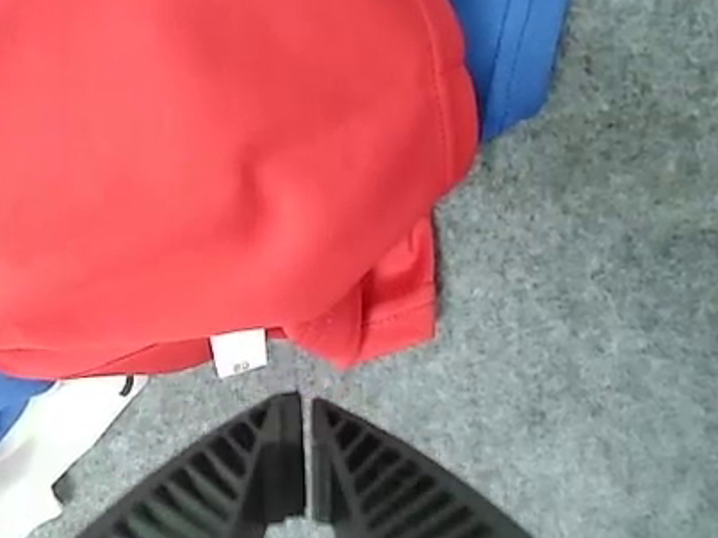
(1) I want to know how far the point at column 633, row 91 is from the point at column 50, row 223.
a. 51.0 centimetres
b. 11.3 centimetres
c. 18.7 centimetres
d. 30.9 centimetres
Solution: c
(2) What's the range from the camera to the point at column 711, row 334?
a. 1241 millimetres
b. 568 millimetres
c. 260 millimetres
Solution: c
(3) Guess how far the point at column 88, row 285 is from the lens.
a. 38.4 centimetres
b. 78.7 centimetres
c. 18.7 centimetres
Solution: c
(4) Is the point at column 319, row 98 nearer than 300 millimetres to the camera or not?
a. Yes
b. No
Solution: a
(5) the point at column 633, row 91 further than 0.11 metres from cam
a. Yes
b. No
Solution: a
